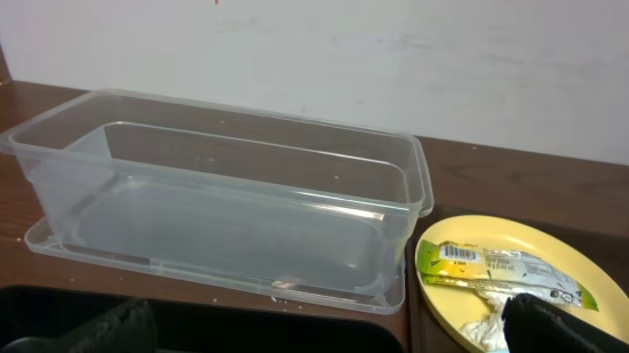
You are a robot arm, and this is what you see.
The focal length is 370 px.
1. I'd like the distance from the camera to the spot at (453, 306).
about 30.4 cm
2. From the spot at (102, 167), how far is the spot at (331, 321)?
about 19.1 cm
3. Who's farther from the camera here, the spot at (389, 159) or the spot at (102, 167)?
the spot at (389, 159)
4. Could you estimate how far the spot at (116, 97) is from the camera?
about 37.8 cm
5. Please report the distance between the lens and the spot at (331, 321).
about 24.2 cm
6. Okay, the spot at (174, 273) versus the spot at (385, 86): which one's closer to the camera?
the spot at (174, 273)
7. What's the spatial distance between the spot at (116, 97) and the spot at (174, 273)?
about 19.2 cm
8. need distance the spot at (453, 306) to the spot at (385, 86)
about 36.7 cm
